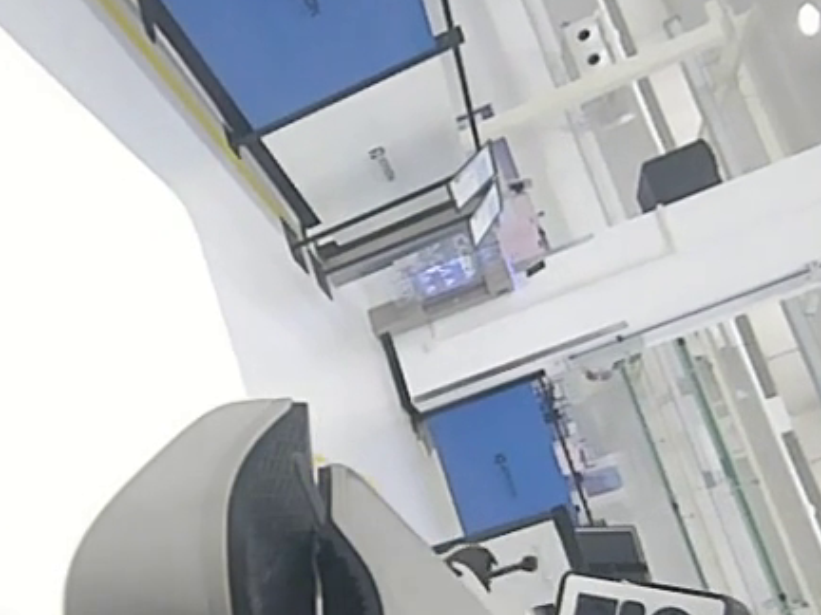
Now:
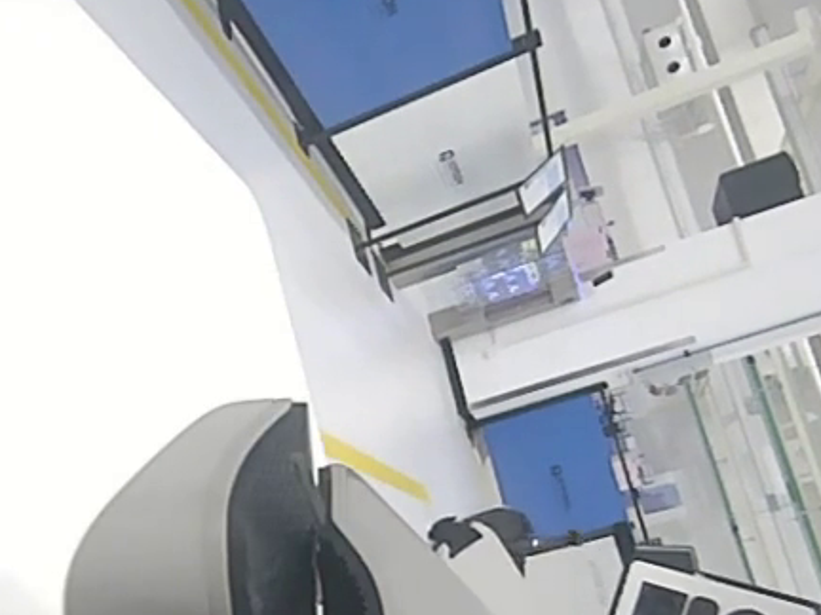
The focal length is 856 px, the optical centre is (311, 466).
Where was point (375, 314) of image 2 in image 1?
[314, 312]
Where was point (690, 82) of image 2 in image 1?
[610, 74]
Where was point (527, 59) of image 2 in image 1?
[450, 55]
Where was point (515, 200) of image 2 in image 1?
[447, 194]
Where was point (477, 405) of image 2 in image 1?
[420, 398]
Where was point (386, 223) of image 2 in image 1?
[321, 221]
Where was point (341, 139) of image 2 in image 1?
[271, 140]
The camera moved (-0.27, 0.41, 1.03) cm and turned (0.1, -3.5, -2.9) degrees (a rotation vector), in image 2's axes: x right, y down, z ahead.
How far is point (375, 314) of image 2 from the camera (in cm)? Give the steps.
Match in image 1: (314, 312)
Lens distortion: small
Corrected for the turn = (314, 312) rotated by (-0.1, 3.5, 2.9) degrees = (374, 315)
Disparity in x = 374 − 375 = -1 px, too small to triangulate
Depth ≈ 336.9 cm
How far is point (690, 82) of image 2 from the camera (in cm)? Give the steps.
Match in image 1: (610, 74)
Lens distortion: small
Corrected for the turn = (610, 74) rotated by (-0.1, 3.5, 2.9) degrees = (690, 84)
Disparity in y = 84 − 82 = 2 px, too small to triangulate
Depth ≈ 396.7 cm
